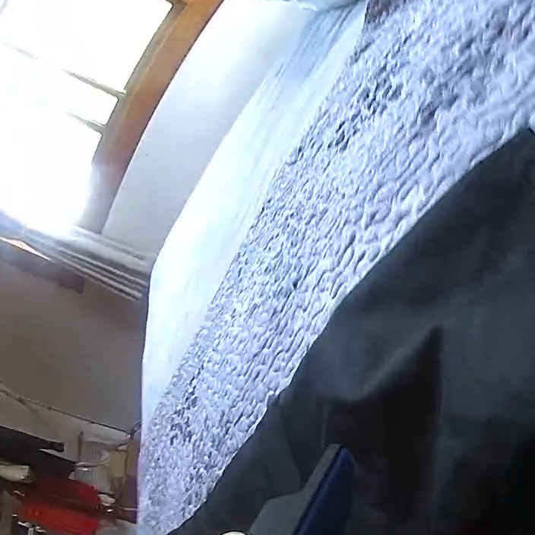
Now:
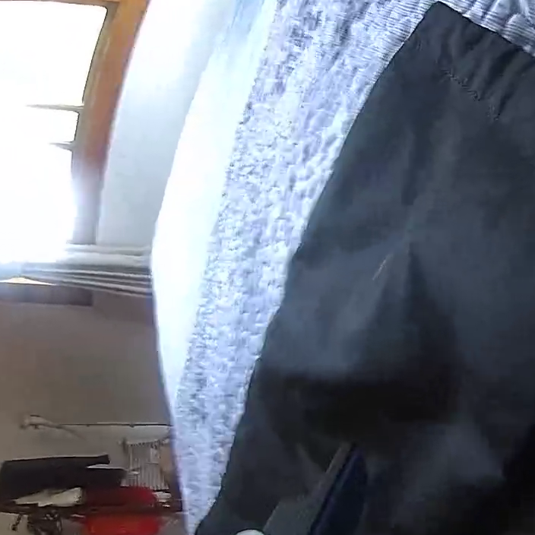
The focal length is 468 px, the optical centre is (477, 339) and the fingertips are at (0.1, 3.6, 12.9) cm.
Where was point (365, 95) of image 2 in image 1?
[447, 185]
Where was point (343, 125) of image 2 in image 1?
[418, 205]
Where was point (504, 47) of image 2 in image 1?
out of view
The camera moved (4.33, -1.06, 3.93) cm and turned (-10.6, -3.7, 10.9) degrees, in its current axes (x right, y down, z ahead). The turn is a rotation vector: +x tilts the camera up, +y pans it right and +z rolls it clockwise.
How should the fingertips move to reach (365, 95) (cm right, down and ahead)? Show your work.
Match in image 1: (447, 185)
Lens distortion: too large to triangulate
Depth by eye: about 26.3 cm
Right of the camera: about -7.2 cm
Down from the camera: about -15.6 cm
From the fingertips = (right, down, depth) - fingertips = (-7.2, -15.6, 26.3) - (0.1, 3.6, 12.9) = (-7.3, -19.2, 13.4) cm
If I closed now, would that point be between the fingertips? no
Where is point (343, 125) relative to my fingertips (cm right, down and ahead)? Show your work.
Match in image 1: (418, 205)
Lens distortion: too large to triangulate
Depth by eye: about 28.5 cm
Right of the camera: about -9.2 cm
Down from the camera: about -14.6 cm
From the fingertips = (right, down, depth) - fingertips = (-9.2, -14.6, 28.5) - (0.1, 3.6, 12.9) = (-9.3, -18.2, 15.6) cm
If I closed now, would that point be between the fingertips? no
